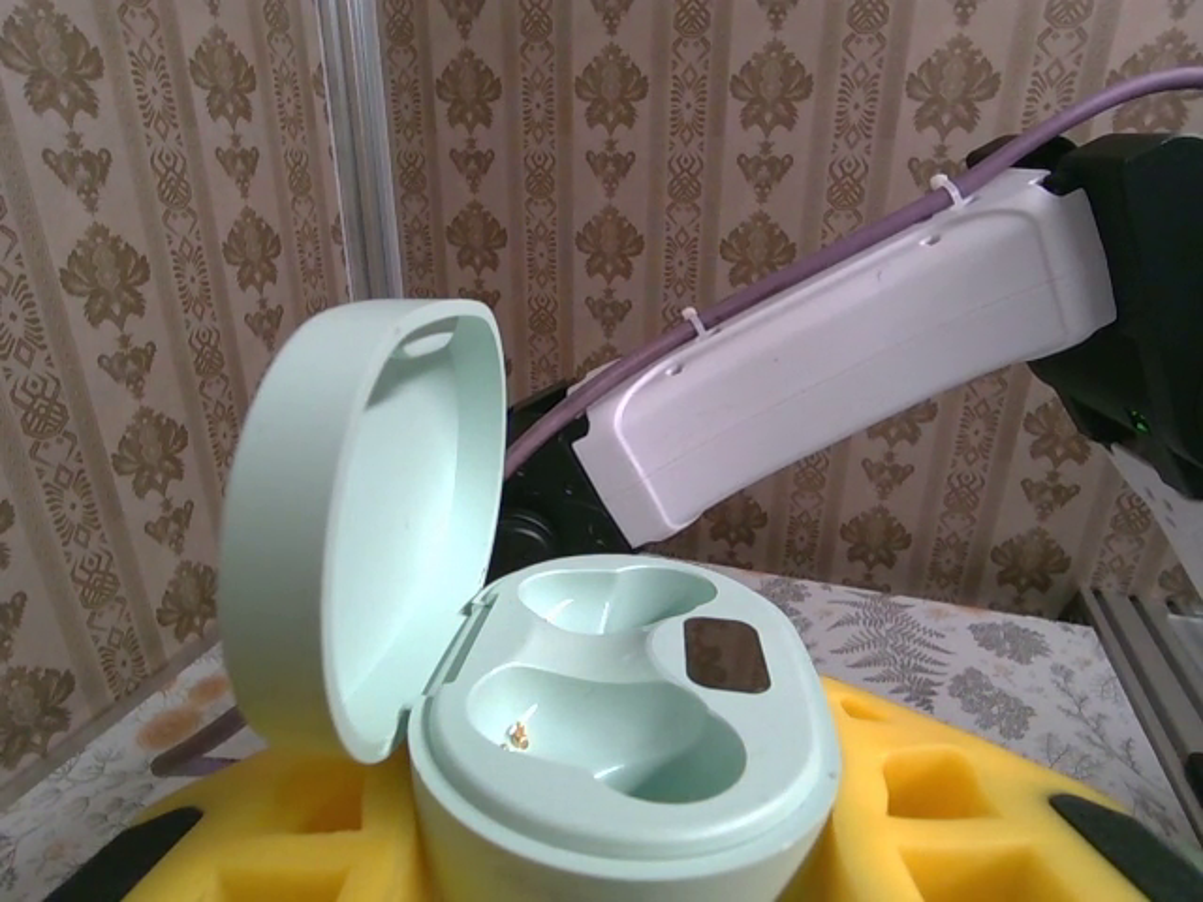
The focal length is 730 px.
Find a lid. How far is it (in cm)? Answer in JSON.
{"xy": [365, 478], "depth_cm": 7.6}
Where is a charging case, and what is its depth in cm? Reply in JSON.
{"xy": [611, 718], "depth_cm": 7.0}
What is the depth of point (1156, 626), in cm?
62.7
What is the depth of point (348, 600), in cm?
7.1
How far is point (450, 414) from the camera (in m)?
0.095
